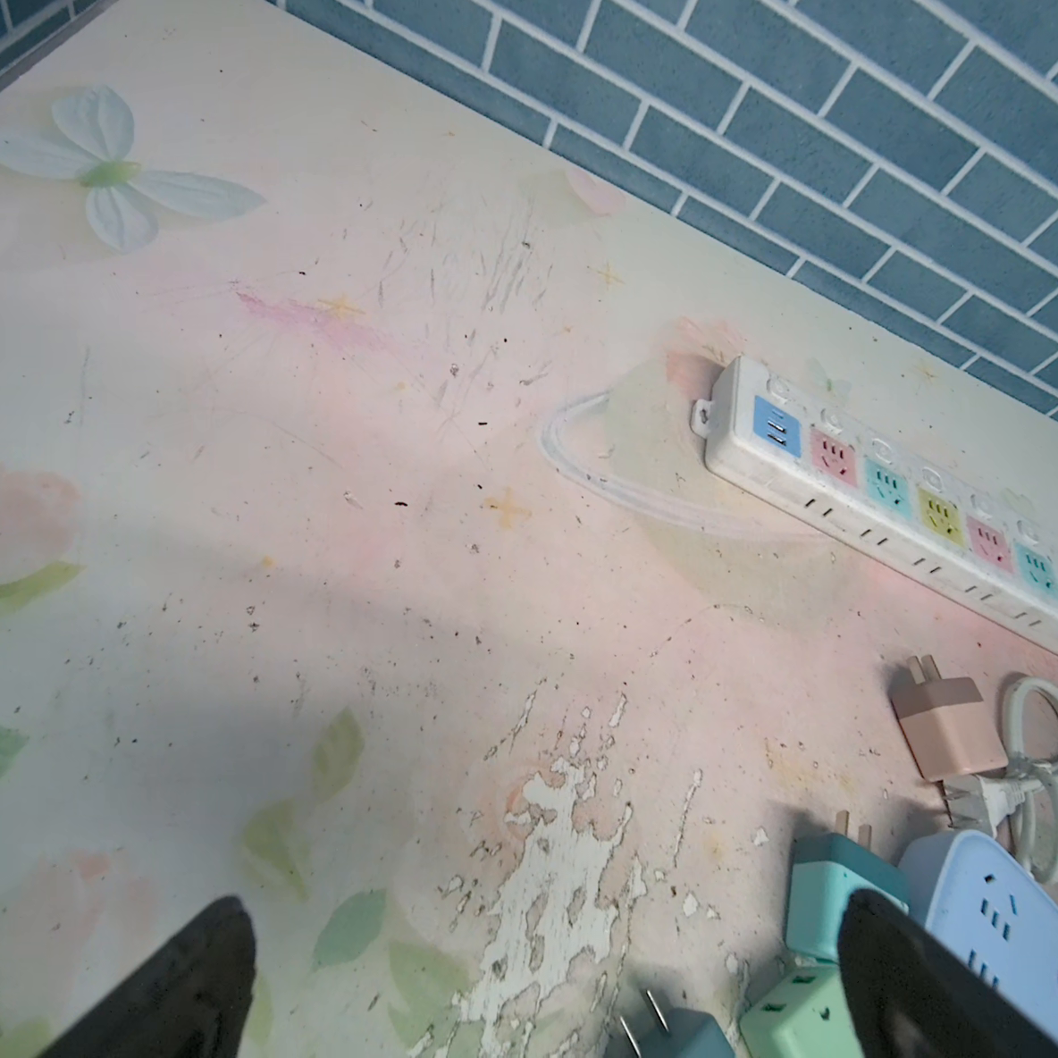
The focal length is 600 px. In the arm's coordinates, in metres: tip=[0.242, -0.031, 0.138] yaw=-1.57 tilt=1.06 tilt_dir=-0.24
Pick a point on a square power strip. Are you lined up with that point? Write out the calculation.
Square power strip: at (788, 445)
Spot straight below the gripper: (391, 926)
Gap right in the picture: about 0.197 m
Gap up in the picture: about 0.231 m
Picture right, in the arm's axes = (cos(yaw), sin(yaw)) = (cos(-1.57), sin(-1.57)) = (0.001, -1.000)
Picture up, in the arm's axes = (-sin(yaw), cos(yaw)) = (1.000, 0.001)
Move = gap right * picture right + gap up * picture up = 0.197 * (0.001, -1.000) + 0.231 * (1.000, 0.001) = (0.231, -0.197) m
Target = tip + move = (0.242, -0.031) + (0.231, -0.197) = (0.473, -0.228) m
Length of the move = sqrt(0.231^2 + (-0.197)^2) = 0.304 m
Lined up (within 0.02 m)? 0.304 >= 0.02, so no
